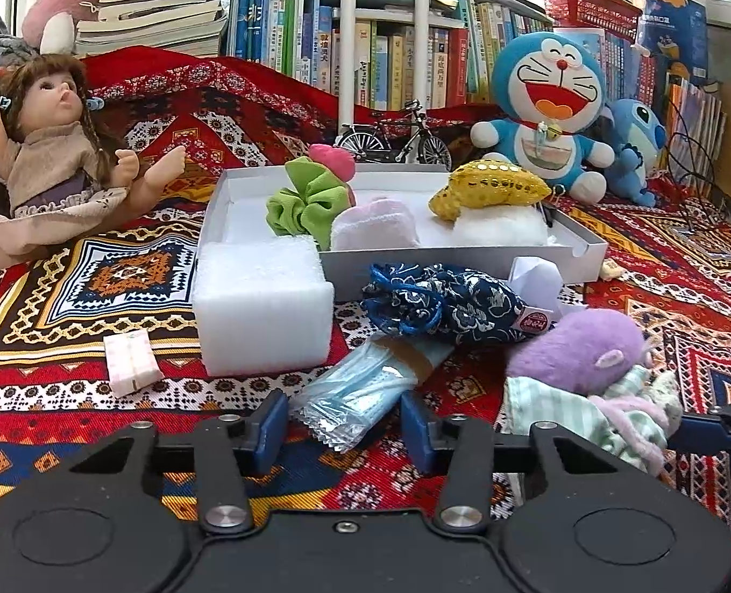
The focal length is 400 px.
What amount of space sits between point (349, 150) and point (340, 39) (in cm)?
15.7

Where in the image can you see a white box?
(402,257)

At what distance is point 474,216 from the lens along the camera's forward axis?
28.8 centimetres

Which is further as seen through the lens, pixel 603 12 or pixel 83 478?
pixel 603 12

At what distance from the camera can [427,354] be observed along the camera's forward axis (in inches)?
6.95

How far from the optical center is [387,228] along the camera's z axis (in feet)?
0.801

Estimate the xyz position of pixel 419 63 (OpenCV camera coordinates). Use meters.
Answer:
(0.080, -0.330, 0.497)

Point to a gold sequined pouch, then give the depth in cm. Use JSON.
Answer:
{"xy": [488, 187], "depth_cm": 28.5}

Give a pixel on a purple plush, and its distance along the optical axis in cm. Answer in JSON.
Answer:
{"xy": [580, 349], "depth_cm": 15.5}

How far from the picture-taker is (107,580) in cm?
3.7

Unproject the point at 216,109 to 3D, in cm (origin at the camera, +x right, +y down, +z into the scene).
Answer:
(-18.0, -23.2, 43.2)

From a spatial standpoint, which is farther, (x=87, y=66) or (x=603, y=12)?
(x=603, y=12)

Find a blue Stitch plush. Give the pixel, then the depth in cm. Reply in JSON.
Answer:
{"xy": [633, 146], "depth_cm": 49.8}

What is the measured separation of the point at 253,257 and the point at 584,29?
79.6cm

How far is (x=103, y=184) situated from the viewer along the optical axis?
294 mm

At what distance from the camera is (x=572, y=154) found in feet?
1.638

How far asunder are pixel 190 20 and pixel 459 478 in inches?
20.58

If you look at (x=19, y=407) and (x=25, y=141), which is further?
(x=25, y=141)

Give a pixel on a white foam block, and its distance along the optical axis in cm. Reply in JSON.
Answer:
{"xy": [262, 308], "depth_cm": 16.6}

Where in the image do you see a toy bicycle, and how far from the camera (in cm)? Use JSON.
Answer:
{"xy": [396, 136], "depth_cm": 51.8}

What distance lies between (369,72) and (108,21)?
37.8 cm

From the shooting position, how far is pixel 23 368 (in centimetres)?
16.5

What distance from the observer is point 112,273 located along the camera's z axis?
10.02 inches
